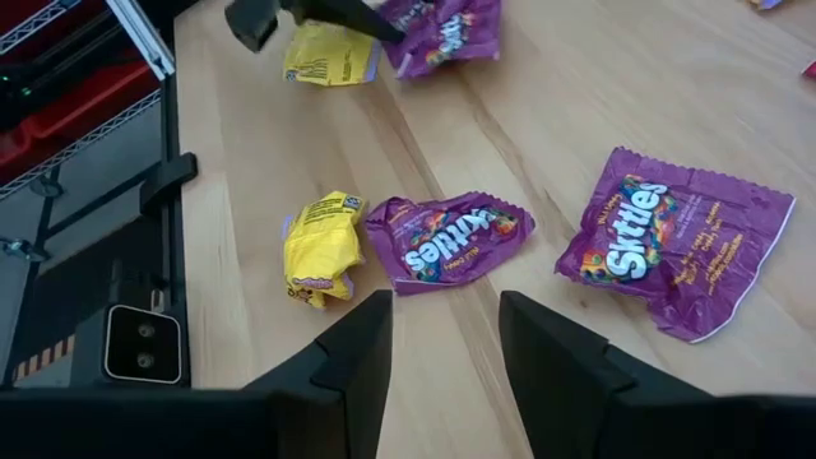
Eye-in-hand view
**Along the approach axis only, how far from the fingertips to the purple packet located at (672, 242) (centimeters)? Digits only.**
6.3

**Along the approach axis only, how far from the fingertips to the small yellow packet located at (321, 246) (centimeters)? Digits only.**
10.2

**Identify whether the small yellow packet located at (321, 246) is left or right of the gripper in the image.**
left

**Must the jaws be moved left so they line up with the purple packet located at (672, 242)? (yes/no)**
No

